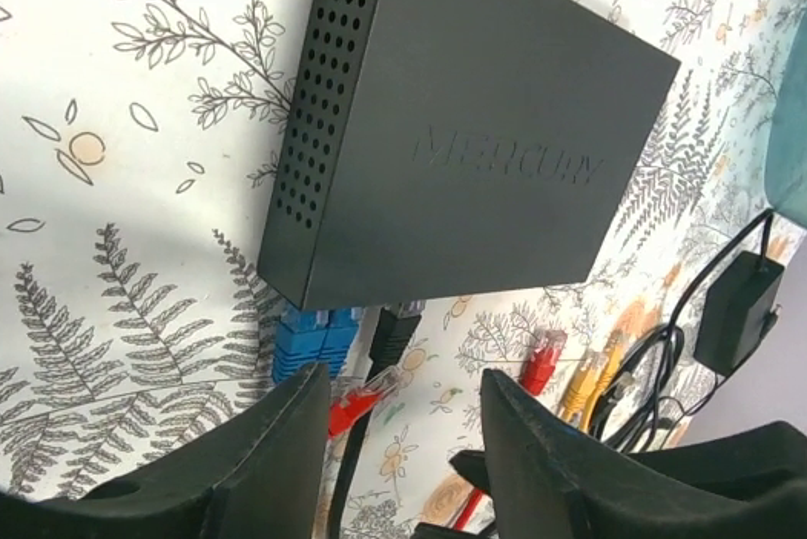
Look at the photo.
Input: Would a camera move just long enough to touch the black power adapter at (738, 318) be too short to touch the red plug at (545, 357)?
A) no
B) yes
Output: A)
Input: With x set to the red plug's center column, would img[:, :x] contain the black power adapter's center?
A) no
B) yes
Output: A)
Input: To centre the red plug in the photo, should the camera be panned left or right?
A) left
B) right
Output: B)
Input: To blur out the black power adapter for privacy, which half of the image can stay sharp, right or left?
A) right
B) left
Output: B)
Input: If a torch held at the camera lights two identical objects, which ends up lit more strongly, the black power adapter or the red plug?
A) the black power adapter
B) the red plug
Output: B)
